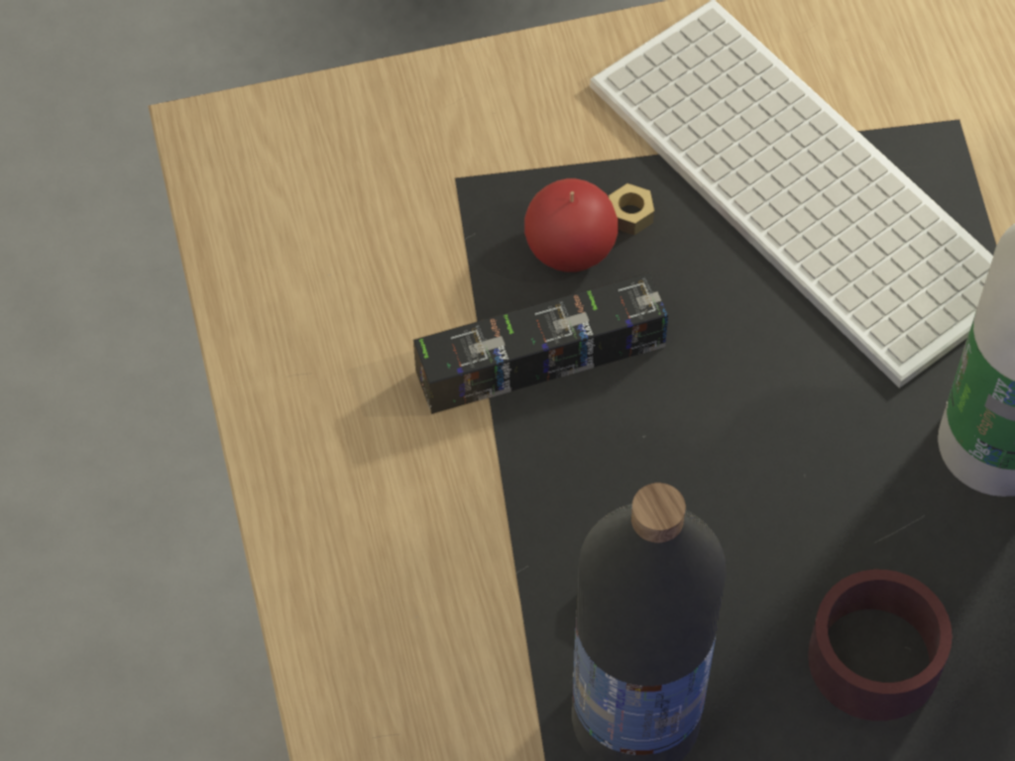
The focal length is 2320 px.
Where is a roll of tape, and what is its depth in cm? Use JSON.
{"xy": [894, 600], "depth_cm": 160.9}
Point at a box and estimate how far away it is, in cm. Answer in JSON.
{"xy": [540, 343], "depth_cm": 168.6}
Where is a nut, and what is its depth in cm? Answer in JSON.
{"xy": [635, 199], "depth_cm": 179.5}
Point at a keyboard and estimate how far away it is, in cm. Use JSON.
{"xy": [803, 188], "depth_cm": 178.9}
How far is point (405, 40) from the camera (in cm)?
273.3
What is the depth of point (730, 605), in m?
1.629
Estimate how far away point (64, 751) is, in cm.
228.6
